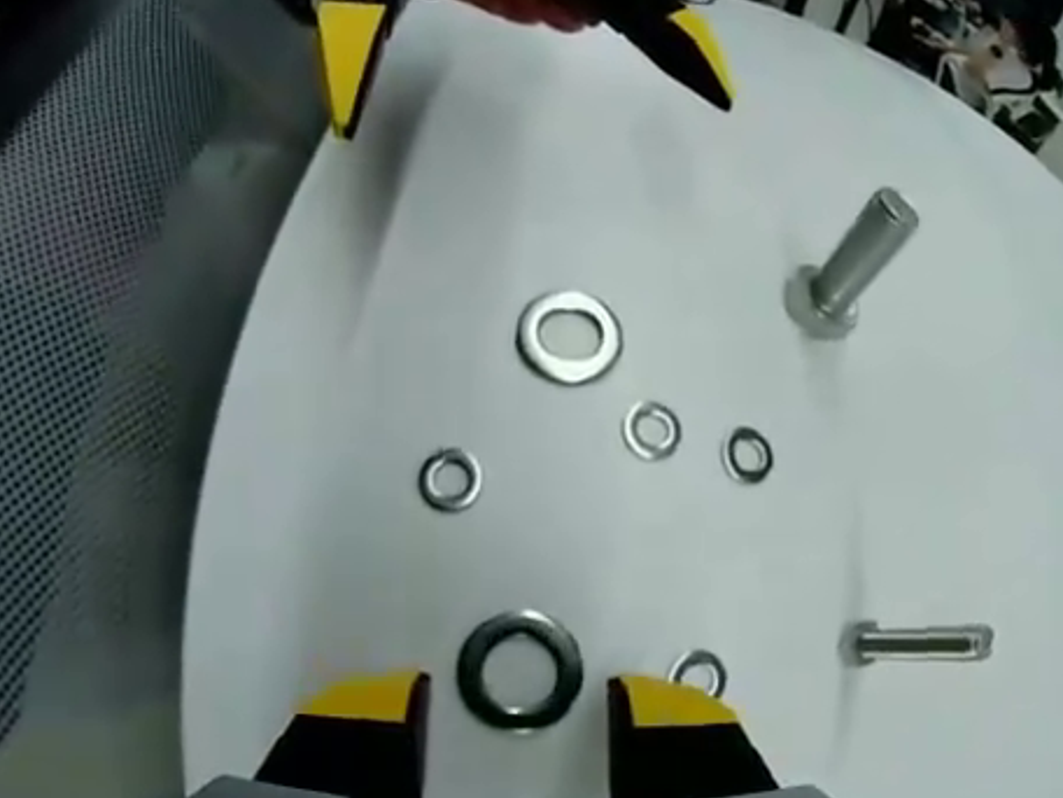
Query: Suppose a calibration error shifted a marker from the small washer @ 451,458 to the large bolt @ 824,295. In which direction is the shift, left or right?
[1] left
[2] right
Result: 2
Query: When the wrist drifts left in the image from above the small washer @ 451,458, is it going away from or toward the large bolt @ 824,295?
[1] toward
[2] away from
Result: 2
